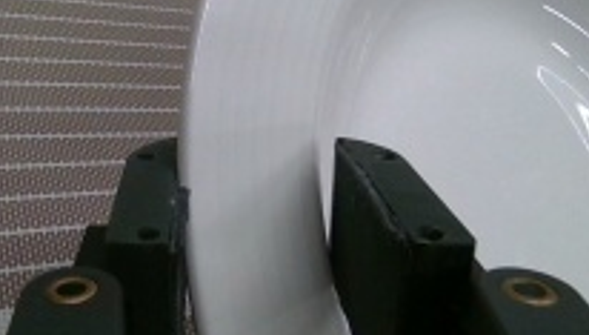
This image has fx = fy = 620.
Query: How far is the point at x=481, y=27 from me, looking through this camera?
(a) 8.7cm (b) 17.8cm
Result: (b) 17.8cm
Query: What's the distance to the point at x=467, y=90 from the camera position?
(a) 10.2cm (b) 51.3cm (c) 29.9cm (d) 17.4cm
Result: (d) 17.4cm
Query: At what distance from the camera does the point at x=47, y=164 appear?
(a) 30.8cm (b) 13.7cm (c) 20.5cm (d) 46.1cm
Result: (c) 20.5cm
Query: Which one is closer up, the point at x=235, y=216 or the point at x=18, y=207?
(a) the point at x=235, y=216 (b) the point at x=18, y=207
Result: (a) the point at x=235, y=216
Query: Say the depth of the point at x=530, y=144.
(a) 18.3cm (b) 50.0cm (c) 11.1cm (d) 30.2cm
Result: (a) 18.3cm
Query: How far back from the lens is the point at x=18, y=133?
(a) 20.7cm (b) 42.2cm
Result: (a) 20.7cm
